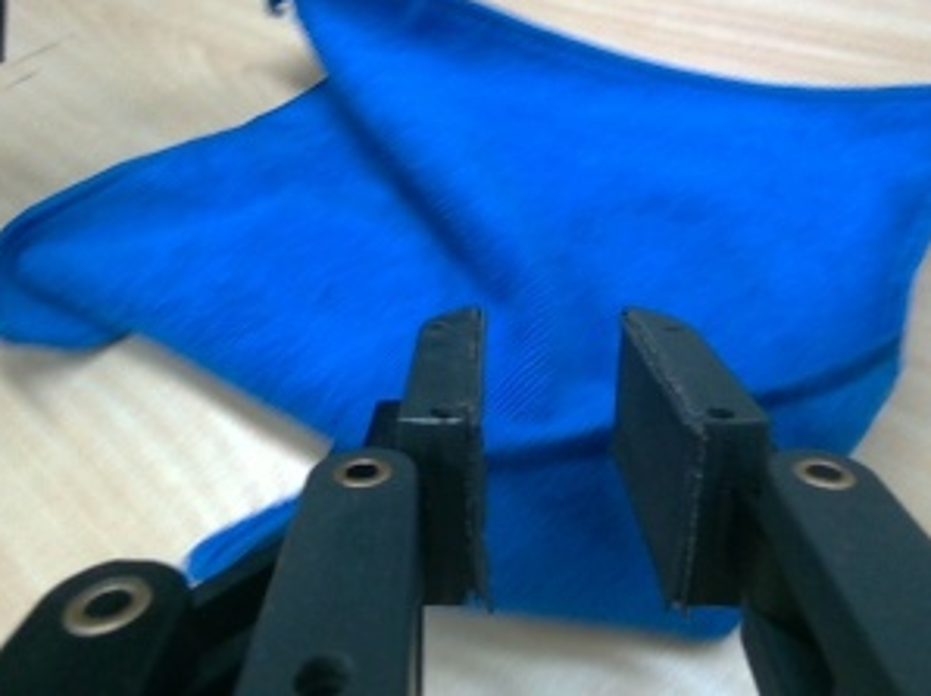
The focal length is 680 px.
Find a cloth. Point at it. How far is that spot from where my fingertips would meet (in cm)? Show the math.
Where the fingertips would meet: pixel (546, 360), depth: about 11.2 cm
Cloth: pixel (535, 195), depth: about 22.8 cm
Forward = object depth - fingertip depth = 22.8 - 11.2 = 11.6 cm
Right of the fingertips: about 0.6 cm
Down from the fingertips: about -4.9 cm
Distance = sqrt(forward^2 + right^2 + down^2) = sqrt(11.6^2 + 0.6^2 + (-4.9)^2) = 12.6 cm
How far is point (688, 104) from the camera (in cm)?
25.3
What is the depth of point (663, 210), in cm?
21.9
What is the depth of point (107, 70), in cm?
32.1
